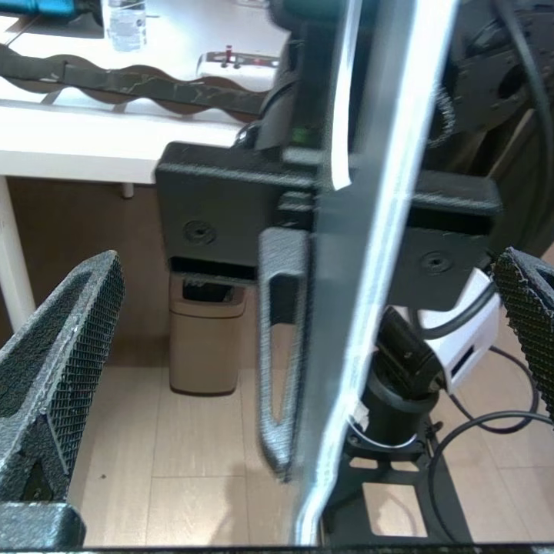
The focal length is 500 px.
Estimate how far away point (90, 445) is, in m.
1.051
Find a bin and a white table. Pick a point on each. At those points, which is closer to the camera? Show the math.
Bin: at (207, 330), depth ≈ 103.5 cm
White table: at (68, 138), depth ≈ 57.8 cm
Comparison: 57.8 < 103.5
Closer to the camera: white table
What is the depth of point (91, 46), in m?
0.763
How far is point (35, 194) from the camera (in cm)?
173.1
